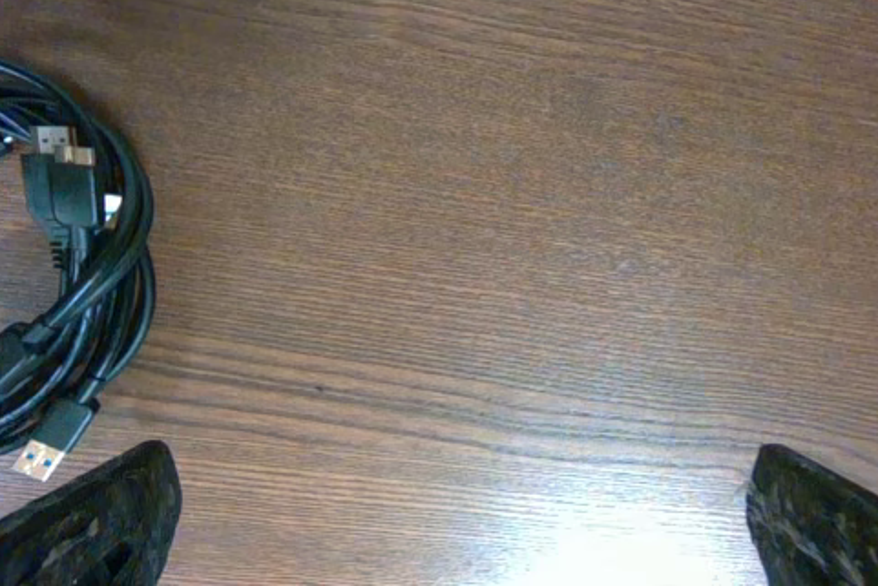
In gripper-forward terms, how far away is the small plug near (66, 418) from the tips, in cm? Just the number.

10

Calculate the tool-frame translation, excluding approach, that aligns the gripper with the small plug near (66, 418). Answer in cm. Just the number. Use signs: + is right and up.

(-15, -8)

